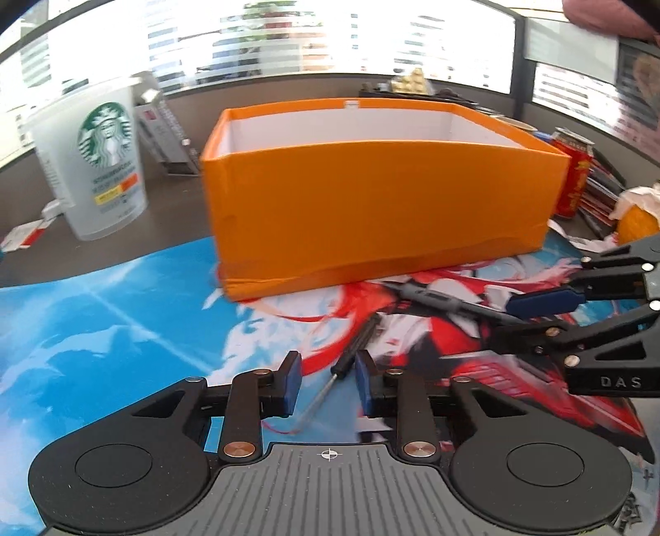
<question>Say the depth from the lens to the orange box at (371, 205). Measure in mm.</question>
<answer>182 mm.</answer>
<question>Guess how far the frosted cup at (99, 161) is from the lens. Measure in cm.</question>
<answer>Looks like 24.1 cm.</answer>
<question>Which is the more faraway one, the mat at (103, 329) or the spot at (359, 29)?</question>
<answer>The spot at (359, 29).</answer>
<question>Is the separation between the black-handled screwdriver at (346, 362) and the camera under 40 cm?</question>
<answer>yes</answer>
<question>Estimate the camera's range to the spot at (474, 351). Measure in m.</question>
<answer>Depth: 0.177 m.</answer>
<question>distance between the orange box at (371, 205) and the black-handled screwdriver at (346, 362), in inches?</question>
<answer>approx 3.7 in</answer>
